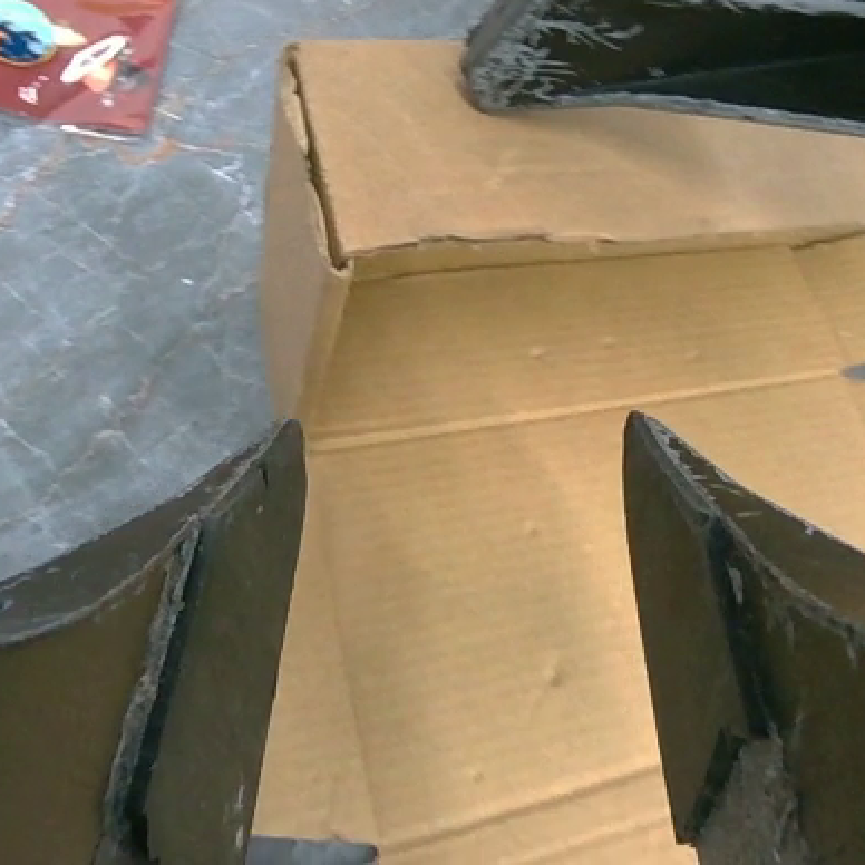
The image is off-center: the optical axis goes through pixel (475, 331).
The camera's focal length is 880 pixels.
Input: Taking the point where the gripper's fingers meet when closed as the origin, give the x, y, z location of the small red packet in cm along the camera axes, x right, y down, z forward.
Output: (-13.3, -10.7, 10.2)
